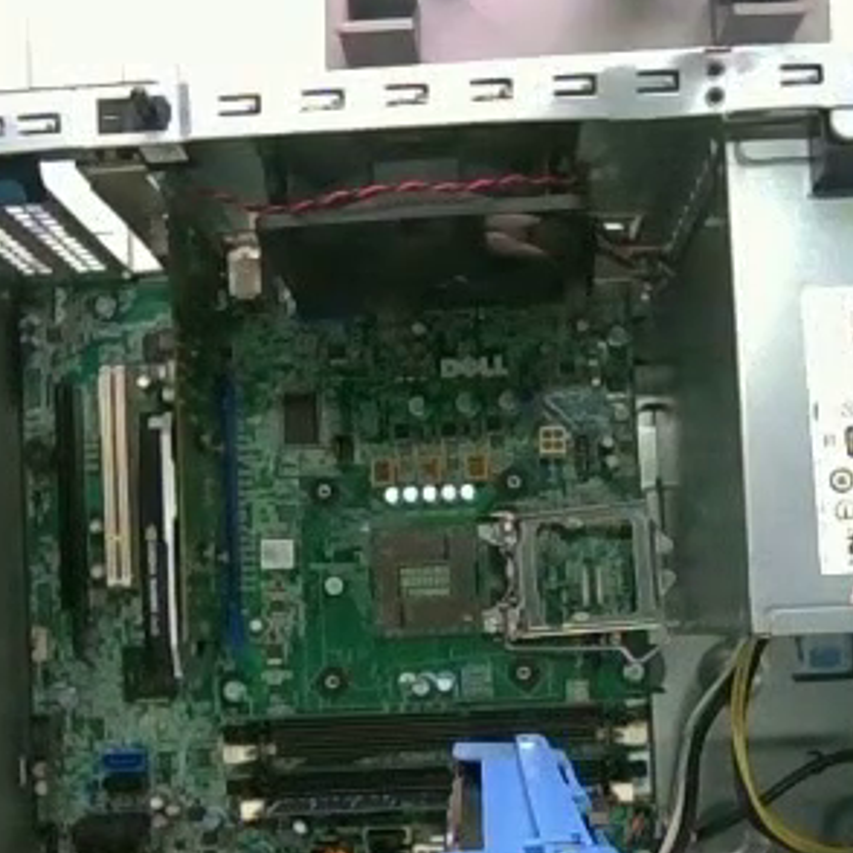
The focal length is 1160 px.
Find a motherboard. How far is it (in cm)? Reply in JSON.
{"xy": [338, 546], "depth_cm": 45.6}
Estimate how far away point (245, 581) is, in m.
0.456
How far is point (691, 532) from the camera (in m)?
0.393
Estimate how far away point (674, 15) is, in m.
0.469
